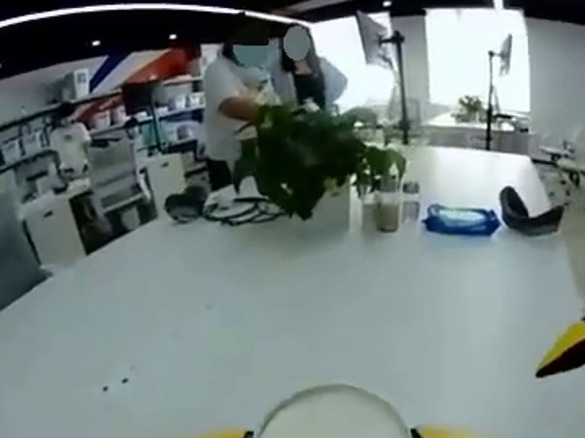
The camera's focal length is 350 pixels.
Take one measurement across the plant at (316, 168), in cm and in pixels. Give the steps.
Actual span ≈ 24.1 cm
Edge pixels: (294, 214), (342, 118)
Apparent span = √((342 − 294)² + (214 − 118)²) = 107 px
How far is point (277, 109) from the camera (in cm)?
76.1
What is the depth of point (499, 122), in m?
2.961
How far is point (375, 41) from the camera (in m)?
1.803
